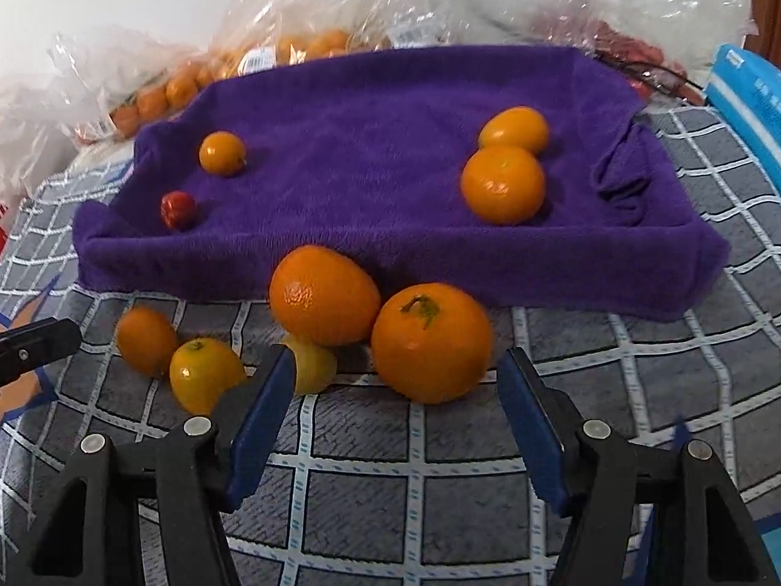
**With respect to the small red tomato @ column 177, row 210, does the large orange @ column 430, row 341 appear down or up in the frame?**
Down

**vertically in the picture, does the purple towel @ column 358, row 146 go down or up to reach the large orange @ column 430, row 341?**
Down

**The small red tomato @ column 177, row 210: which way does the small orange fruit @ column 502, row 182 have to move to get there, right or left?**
Left

